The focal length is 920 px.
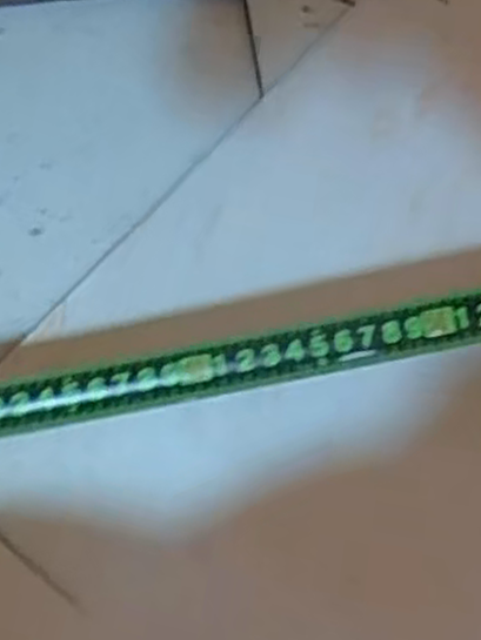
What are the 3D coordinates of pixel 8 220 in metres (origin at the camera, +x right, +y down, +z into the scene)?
(-0.123, -0.054, 0.477)

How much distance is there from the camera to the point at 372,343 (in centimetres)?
37.4

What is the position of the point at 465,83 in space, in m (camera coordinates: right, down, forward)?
(0.134, -0.142, 0.540)

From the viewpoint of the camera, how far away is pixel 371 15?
56.2cm

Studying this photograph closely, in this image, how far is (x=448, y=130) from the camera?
20.62 inches

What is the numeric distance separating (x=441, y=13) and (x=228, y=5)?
0.136m

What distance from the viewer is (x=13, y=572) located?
0.379m

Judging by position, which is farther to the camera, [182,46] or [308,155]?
[182,46]

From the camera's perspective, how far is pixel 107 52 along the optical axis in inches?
21.43

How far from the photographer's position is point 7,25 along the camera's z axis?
54.5 centimetres

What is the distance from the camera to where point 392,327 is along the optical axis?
37.4cm

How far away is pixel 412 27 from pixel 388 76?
54mm

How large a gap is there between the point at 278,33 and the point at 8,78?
0.557 ft

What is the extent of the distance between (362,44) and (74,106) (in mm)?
179

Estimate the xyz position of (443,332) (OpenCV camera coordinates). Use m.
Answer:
(0.081, 0.004, 0.377)

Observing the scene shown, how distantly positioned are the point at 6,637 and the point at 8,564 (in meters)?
0.026

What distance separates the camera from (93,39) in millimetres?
549

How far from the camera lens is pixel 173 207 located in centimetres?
48.6

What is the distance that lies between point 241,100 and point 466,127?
131 millimetres
